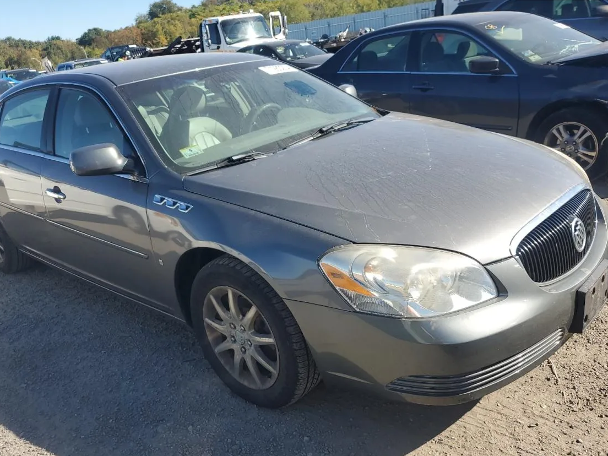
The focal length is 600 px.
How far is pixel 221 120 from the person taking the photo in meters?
3.48

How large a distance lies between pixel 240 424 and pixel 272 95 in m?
2.00

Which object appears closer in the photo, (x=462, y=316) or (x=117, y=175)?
(x=462, y=316)

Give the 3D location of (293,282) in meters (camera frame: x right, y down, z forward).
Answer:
(-0.04, 0.22, 2.46)

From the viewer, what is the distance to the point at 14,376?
3.57 m

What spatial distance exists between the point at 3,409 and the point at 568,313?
2.92 m

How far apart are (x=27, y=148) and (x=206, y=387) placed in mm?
2224

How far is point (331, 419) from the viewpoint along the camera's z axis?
2811 millimetres

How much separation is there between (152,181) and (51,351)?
58.2 inches

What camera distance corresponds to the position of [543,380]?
2.89m

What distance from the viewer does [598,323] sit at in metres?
3.31

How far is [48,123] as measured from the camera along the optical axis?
4.00 m

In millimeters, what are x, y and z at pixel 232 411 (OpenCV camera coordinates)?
(-355, 907, 2954)

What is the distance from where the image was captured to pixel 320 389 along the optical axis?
120 inches

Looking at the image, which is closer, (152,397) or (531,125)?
(152,397)

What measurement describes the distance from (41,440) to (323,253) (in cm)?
176

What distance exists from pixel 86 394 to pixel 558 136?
4551 mm

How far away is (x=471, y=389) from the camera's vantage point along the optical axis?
2.31m

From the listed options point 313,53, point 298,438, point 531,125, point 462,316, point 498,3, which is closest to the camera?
point 462,316

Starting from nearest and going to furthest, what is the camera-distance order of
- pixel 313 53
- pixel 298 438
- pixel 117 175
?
pixel 298 438
pixel 117 175
pixel 313 53

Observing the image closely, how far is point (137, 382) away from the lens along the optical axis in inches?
131

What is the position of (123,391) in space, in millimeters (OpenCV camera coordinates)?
(-989, 895, 3258)

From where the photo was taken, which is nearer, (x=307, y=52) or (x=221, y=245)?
(x=221, y=245)
